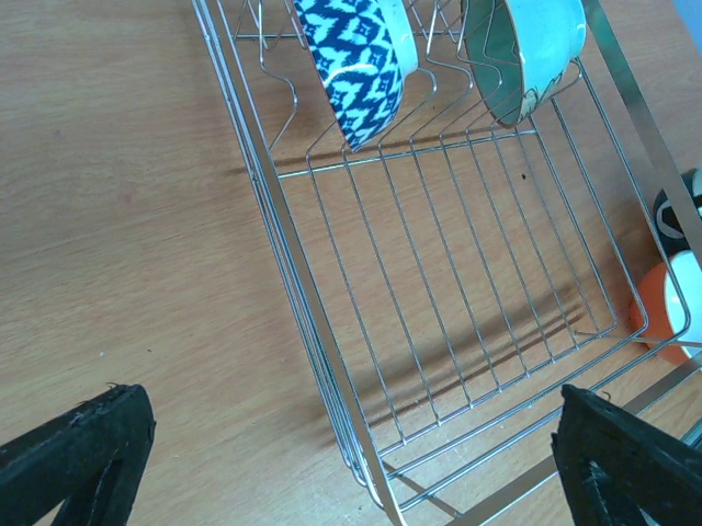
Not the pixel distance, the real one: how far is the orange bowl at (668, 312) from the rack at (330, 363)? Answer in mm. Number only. 345
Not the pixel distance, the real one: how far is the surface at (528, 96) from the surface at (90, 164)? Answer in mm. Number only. 296
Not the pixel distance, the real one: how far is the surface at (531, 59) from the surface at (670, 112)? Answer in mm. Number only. 402
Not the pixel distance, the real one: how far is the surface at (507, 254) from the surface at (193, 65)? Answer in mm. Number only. 299
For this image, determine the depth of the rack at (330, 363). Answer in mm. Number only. 193
